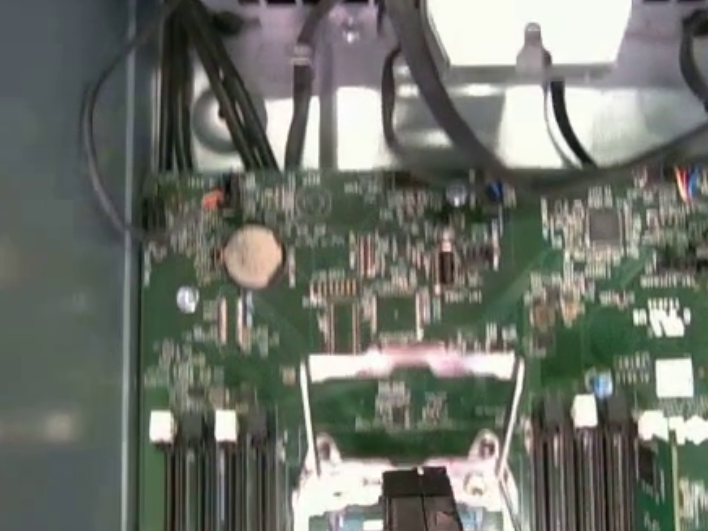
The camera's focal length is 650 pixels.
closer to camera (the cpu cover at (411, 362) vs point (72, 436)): point (72, 436)
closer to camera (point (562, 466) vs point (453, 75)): point (453, 75)
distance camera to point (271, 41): 24.6 cm
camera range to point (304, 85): 24.1 cm
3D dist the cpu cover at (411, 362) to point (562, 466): 6.2 cm
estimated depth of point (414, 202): 22.5 cm
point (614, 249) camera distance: 22.3 cm
